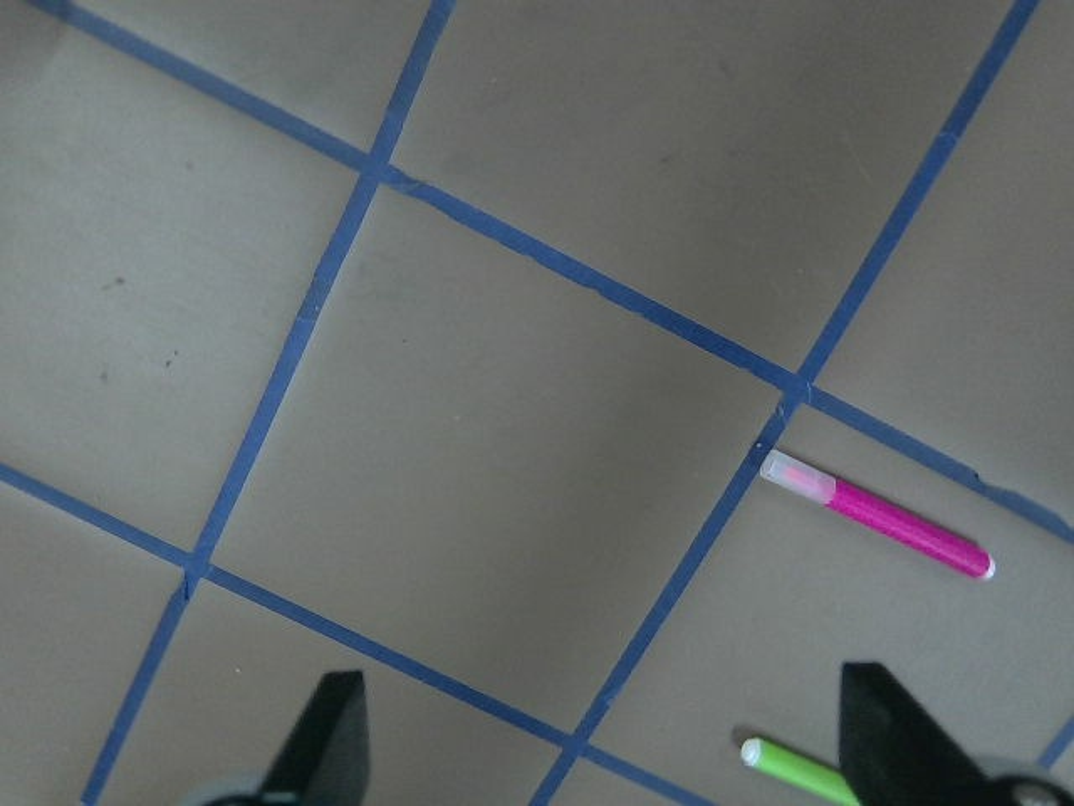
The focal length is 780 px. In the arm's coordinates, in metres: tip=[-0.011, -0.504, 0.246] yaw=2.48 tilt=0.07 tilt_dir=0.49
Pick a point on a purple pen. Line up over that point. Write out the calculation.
Purple pen: pixel (781, 469)
Where the gripper would land: (577, 428)
Error right in the picture ≈ 0.104 m
Error up in the picture ≈ -0.022 m
Picture right, in the arm's axes = (cos(yaw), sin(yaw)) = (cos(2.48), sin(2.48)) = (-0.789, 0.614)
Picture up, in the arm's axes = (-sin(yaw), cos(yaw)) = (-0.614, -0.789)
Move = error right * picture right + error up * picture up = 0.104 * (-0.789, 0.614) + (-0.022) * (-0.614, -0.789) = (-0.069, 0.081) m
Goal = tip + move = (-0.011, -0.504) + (-0.069, 0.081) = (-0.080, -0.423) m
Distance to move = sqrt((-0.069)^2 + 0.081^2) = 0.106 m
Lined up to begin with (within 0.02 m)? 0.106 >= 0.02, so no
